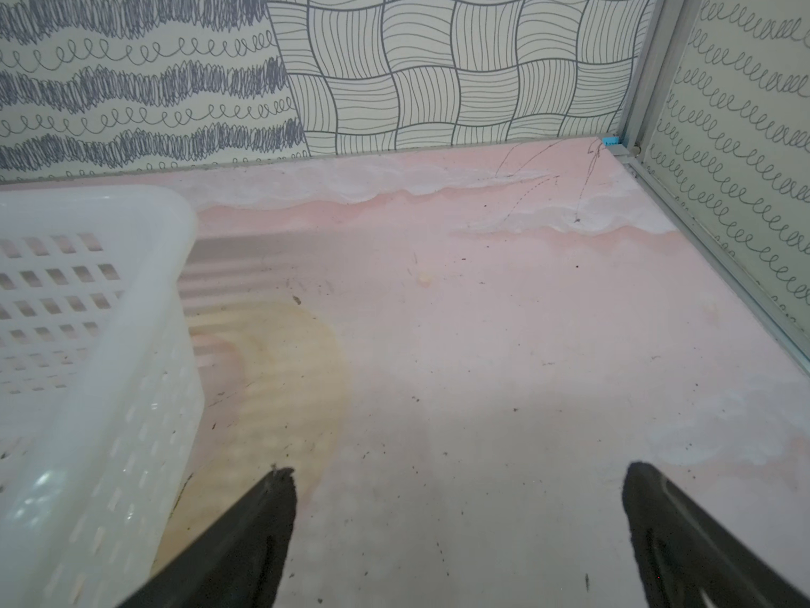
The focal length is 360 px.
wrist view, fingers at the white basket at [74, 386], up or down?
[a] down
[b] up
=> b
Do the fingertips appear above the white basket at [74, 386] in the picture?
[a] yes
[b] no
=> b
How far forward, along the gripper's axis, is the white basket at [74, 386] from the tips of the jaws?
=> 0.8cm
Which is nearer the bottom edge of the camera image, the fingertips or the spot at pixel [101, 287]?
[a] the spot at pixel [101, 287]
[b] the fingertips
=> b
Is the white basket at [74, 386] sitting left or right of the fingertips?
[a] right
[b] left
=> b
